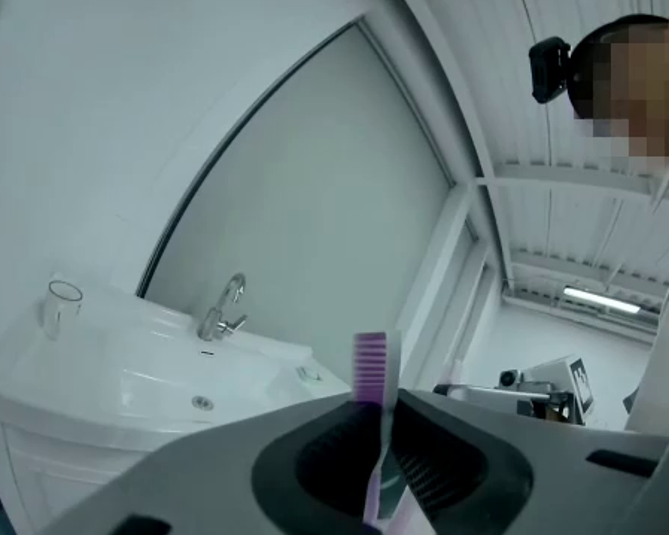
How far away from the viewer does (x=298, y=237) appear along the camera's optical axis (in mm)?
1104

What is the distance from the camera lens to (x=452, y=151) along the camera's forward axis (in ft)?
5.318

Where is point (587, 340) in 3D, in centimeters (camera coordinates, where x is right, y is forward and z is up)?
(460.8, 241.0, -133.9)

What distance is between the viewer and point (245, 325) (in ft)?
3.268

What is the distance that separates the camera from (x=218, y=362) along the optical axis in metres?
0.696

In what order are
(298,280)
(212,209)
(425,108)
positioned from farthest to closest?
(425,108), (298,280), (212,209)

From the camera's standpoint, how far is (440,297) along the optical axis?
2.226 metres

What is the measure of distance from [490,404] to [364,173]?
4.392 feet

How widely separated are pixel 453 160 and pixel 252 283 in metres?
1.858

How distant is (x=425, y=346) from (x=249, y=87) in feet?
8.224

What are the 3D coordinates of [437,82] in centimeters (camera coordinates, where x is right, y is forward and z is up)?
(66.1, 124.9, 134.6)

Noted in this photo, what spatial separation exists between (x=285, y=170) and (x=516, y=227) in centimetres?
288.6

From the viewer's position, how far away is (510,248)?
2.784 meters

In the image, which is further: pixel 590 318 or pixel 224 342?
pixel 590 318

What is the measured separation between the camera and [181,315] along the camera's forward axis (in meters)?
0.716

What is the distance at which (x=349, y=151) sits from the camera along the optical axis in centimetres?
118.9

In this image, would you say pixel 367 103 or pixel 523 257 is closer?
pixel 367 103
